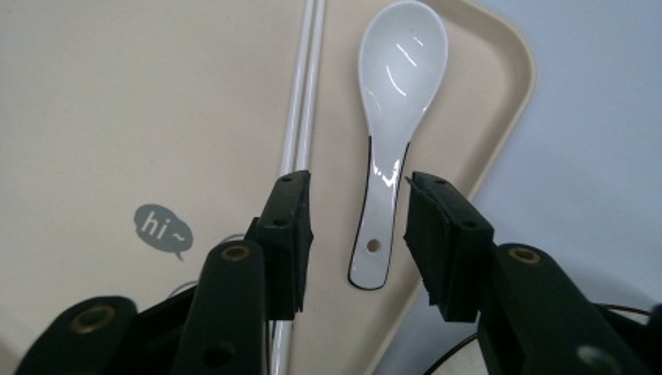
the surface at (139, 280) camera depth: 15.7 cm
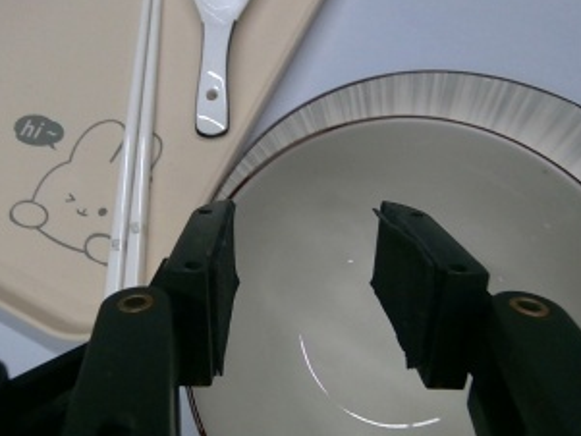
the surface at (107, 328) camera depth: 6.3 cm
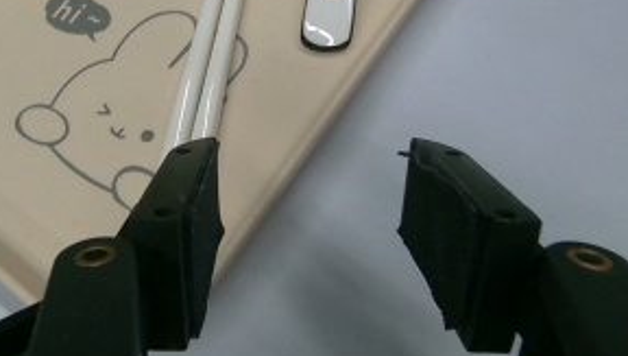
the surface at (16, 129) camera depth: 15.4 cm
